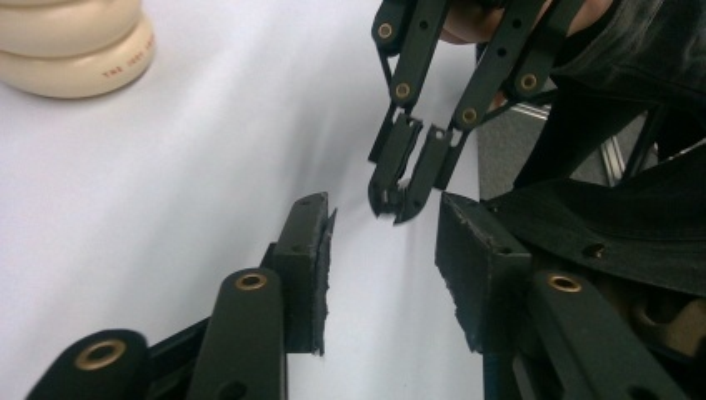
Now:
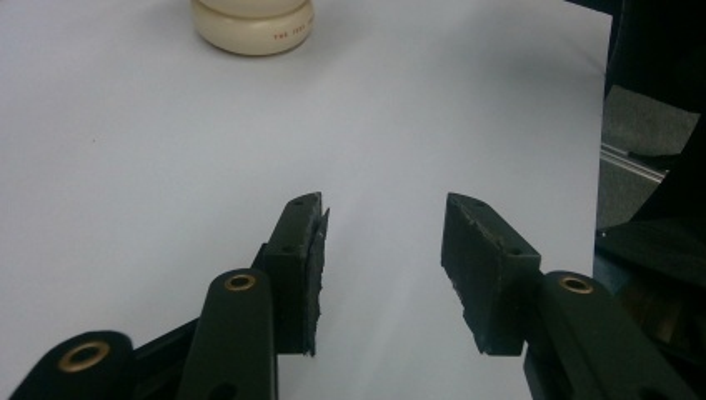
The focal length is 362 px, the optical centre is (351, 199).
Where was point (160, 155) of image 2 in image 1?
out of view
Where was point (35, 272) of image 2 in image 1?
out of view
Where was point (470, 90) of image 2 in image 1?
[347, 99]
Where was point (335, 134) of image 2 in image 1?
[203, 183]
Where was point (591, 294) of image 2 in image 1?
on the gripper
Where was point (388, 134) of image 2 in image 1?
[264, 170]
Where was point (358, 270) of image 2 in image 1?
hidden
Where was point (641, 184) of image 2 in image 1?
[528, 123]
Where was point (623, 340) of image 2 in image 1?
on the gripper
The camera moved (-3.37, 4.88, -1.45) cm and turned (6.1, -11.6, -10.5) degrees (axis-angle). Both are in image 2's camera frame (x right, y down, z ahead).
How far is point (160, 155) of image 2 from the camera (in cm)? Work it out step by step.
In image 1: out of view, so can't triangulate
Depth by eye ≈ 22.8 cm
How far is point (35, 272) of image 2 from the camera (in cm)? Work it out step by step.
In image 1: out of view, so can't triangulate
Depth by eye ≈ 17.8 cm
